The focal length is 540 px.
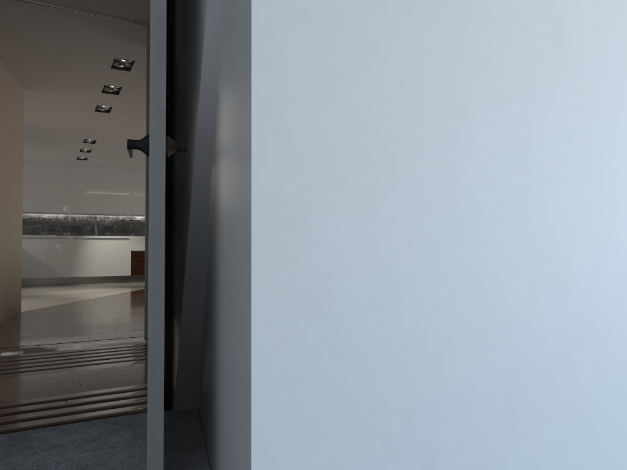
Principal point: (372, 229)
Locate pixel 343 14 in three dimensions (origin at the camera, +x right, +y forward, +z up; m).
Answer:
(-0.05, 1.00, 0.40)

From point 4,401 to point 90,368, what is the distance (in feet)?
2.26

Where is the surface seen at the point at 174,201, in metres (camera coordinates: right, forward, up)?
(-0.84, 2.28, 0.12)

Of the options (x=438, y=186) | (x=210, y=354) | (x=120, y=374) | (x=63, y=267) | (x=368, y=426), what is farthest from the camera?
(x=63, y=267)

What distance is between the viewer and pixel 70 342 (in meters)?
4.00

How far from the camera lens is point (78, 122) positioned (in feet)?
24.9

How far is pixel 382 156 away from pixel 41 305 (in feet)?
23.7

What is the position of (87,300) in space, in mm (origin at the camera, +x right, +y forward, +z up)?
(-3966, 7480, -980)

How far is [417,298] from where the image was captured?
1.04 metres

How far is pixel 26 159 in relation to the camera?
10.6m

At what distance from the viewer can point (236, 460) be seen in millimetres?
1095

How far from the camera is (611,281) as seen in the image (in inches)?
48.3

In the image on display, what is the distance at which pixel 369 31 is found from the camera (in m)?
1.02

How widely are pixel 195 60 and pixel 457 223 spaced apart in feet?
3.45

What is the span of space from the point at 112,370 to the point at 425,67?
109 inches

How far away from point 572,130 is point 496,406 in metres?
0.62

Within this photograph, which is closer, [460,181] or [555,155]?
[460,181]

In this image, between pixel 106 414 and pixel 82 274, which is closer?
pixel 106 414

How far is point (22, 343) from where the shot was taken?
13.0 feet

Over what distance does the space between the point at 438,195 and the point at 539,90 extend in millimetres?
345

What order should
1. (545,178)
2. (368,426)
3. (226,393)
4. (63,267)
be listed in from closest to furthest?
(368,426)
(545,178)
(226,393)
(63,267)

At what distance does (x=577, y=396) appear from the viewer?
3.86ft

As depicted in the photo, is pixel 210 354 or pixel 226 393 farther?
pixel 210 354
